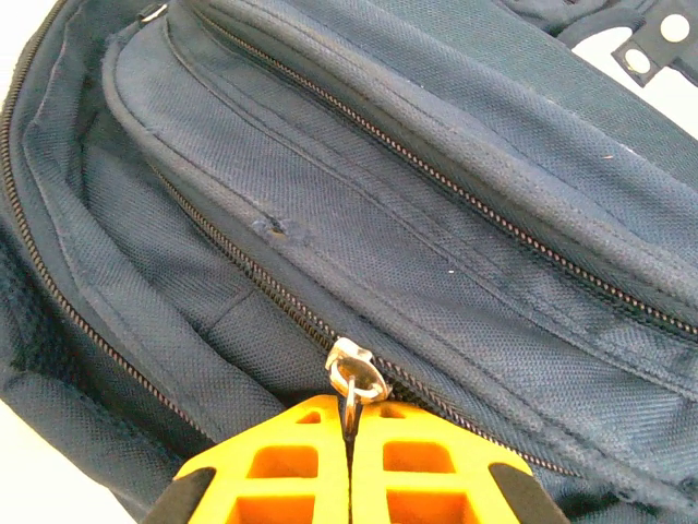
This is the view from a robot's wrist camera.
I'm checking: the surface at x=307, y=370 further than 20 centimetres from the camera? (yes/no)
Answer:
no
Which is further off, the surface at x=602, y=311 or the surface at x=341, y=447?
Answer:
the surface at x=602, y=311
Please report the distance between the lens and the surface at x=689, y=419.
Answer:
8.9 centimetres
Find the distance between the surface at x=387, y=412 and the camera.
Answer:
8.2 centimetres
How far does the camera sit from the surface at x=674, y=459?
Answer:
8.6 centimetres
